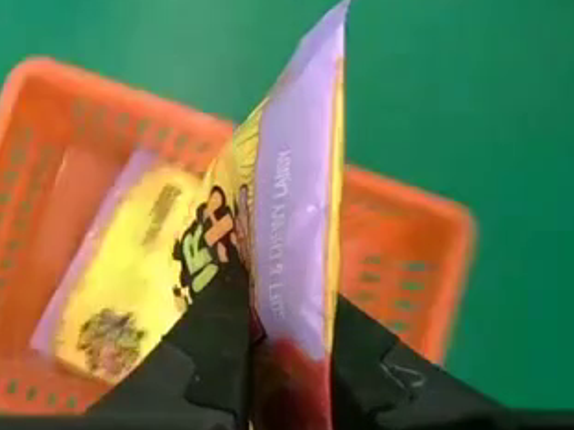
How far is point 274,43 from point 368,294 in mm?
109

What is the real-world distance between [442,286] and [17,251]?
0.145 metres

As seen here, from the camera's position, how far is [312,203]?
0.248 feet

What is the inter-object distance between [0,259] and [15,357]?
40 mm

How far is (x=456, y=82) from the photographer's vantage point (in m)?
0.273

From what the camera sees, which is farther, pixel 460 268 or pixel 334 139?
pixel 460 268

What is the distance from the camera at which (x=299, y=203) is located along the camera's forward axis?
77 mm

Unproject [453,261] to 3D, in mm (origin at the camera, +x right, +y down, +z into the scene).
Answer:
(53, 15, 204)

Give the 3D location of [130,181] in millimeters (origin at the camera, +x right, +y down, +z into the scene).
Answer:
(-58, -12, 216)

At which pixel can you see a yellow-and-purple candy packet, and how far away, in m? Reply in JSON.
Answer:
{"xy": [298, 179], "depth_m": 0.078}

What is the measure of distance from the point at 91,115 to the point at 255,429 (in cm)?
13.1

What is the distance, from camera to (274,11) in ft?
0.819

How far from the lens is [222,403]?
0.061 metres

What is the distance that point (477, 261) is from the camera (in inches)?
10.77

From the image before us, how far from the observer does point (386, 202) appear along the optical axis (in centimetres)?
20.2

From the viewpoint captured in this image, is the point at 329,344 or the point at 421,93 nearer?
the point at 329,344

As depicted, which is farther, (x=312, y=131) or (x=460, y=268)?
(x=460, y=268)

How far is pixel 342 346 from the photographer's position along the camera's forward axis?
76 millimetres
